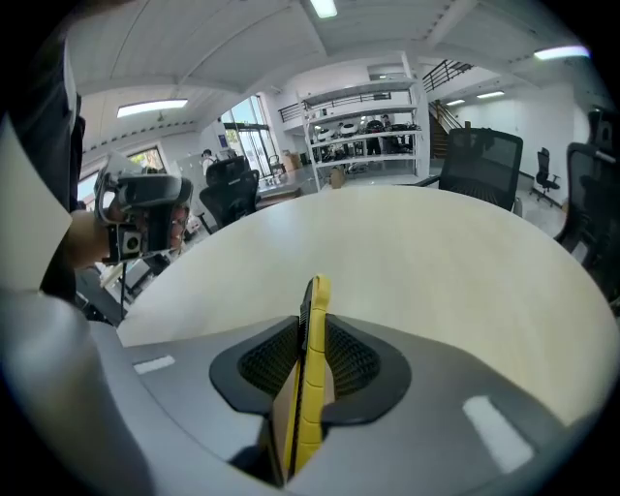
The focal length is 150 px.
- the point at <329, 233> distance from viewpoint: 27.4 cm
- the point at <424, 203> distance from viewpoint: 28.2 cm
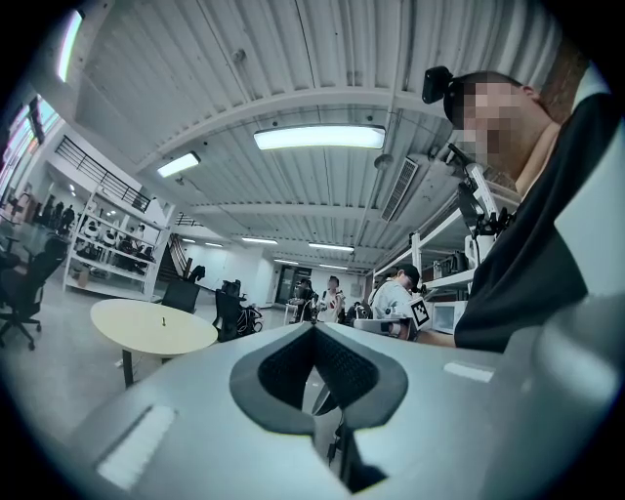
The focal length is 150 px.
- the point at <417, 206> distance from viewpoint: 174.8 cm
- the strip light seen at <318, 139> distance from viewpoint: 112.5 cm
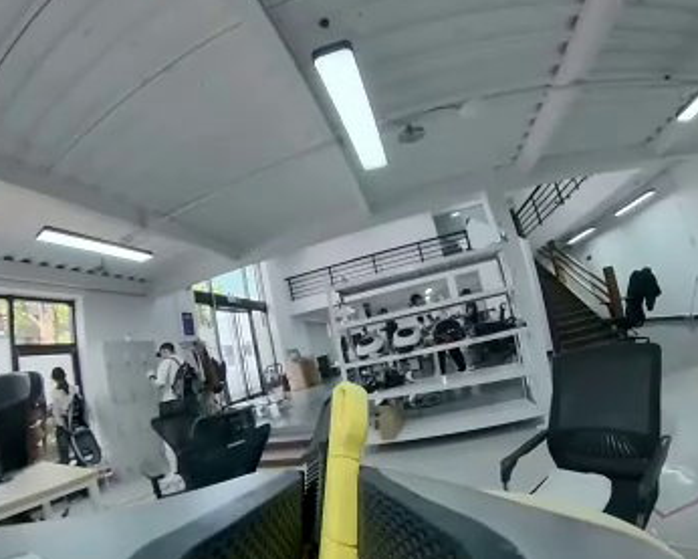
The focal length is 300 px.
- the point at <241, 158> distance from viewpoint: 238.2 cm
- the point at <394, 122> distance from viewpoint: 210.3 cm
